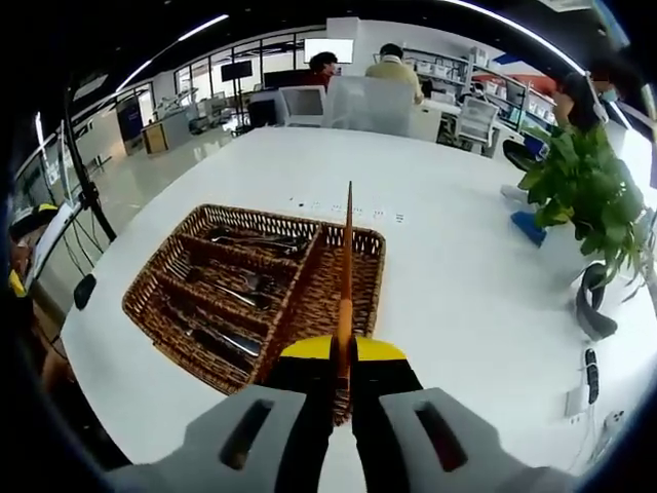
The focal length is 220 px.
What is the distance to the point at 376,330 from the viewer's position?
255 mm

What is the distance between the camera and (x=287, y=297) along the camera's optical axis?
23.2 cm

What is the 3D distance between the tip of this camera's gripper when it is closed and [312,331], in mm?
139

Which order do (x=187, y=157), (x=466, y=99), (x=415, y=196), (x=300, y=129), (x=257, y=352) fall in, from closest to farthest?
1. (x=257, y=352)
2. (x=415, y=196)
3. (x=300, y=129)
4. (x=466, y=99)
5. (x=187, y=157)

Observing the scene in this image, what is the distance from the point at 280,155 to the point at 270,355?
0.596 m

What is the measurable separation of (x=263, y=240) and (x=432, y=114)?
267.6 cm

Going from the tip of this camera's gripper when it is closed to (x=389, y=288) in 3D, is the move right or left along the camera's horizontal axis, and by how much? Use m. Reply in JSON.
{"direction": "right", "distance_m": 0.060}

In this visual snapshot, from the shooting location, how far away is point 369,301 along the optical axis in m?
0.277

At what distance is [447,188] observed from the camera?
1.698 feet

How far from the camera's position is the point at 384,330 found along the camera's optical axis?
10.07 inches

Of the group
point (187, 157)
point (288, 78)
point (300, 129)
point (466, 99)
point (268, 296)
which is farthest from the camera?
point (288, 78)

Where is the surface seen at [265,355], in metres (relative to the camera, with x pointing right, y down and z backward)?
(-0.076, 0.116, -0.186)

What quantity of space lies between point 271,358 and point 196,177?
24.11 inches

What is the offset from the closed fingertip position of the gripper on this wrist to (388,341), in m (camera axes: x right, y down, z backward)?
(0.048, 0.071, -0.117)

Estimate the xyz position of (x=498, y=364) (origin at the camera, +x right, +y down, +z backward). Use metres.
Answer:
(0.220, 0.173, -0.204)

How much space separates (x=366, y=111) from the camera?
3.015 ft

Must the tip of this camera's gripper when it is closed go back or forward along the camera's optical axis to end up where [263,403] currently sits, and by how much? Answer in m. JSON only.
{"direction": "back", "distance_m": 0.075}

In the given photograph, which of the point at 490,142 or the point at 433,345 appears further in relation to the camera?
the point at 490,142

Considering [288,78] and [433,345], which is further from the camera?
[288,78]

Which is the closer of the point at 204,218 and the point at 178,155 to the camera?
the point at 204,218

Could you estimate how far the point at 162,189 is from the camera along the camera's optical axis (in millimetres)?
2130

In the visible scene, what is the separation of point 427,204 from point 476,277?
204 millimetres

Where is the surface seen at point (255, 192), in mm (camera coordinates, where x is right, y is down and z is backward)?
(-201, -112, -473)

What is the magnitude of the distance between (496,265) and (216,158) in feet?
2.892

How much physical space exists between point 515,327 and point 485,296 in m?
0.082

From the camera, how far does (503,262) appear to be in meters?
0.342

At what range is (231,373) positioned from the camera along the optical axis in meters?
0.197
